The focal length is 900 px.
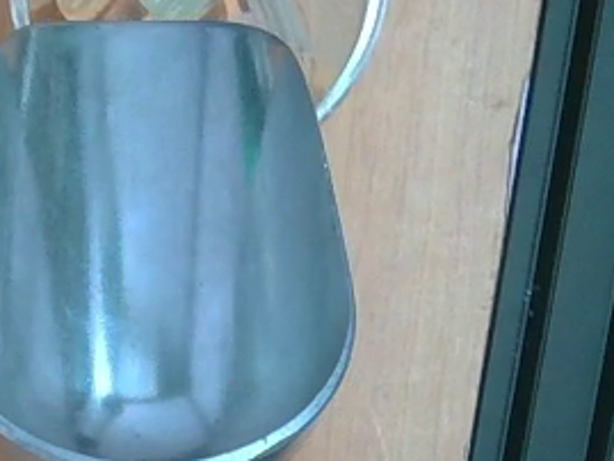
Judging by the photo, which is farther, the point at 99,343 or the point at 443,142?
the point at 443,142

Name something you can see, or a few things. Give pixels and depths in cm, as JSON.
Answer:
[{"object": "metal scoop", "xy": [147, 284], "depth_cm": 11.7}]

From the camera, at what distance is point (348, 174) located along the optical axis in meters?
0.305

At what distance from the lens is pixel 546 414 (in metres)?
0.319

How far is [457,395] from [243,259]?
20.1 centimetres

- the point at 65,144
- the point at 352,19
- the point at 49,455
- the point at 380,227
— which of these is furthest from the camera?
the point at 380,227

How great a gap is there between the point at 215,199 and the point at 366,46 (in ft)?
0.308

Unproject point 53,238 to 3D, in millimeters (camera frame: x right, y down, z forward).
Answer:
(-35, 1, 120)

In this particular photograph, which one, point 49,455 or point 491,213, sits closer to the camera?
point 49,455

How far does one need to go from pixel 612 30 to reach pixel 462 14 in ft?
0.168

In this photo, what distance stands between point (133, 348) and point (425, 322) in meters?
0.205

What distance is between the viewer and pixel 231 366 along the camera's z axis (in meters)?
0.116

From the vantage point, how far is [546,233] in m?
0.320

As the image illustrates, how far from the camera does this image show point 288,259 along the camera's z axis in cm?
12.8

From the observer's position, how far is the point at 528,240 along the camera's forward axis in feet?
1.045

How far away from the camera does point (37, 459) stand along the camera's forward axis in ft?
0.355

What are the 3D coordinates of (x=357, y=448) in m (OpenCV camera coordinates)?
(0.017, 0.073, 0.302)

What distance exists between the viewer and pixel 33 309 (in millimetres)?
115
